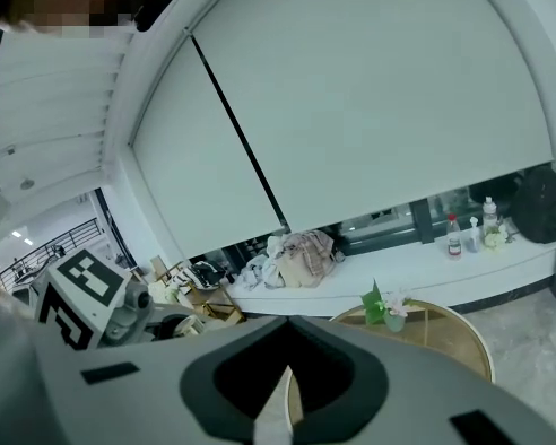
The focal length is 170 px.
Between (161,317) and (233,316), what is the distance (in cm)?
168.9

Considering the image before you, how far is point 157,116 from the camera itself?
1.44 metres

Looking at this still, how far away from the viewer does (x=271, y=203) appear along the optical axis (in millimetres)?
1185

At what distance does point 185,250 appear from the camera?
83.31 inches

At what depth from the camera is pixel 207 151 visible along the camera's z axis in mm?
1282

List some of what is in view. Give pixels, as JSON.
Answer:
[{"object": "round brown table", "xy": [459, 337]}]

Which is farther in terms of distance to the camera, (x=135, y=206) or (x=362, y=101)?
(x=135, y=206)

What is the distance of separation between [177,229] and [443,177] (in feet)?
8.23

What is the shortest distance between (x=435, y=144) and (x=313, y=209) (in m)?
0.75

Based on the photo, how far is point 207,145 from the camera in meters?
1.25

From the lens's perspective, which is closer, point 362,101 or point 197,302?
point 362,101

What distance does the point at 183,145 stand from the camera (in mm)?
1390

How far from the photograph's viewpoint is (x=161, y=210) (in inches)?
81.73

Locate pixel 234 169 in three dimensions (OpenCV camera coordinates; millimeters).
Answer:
(-319, -386, 1220)

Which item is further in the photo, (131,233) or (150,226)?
(131,233)

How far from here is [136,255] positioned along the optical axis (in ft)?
10.43

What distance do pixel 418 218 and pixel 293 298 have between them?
3.168ft

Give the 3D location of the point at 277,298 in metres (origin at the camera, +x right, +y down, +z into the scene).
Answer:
(-0.009, 0.592, 1.250)
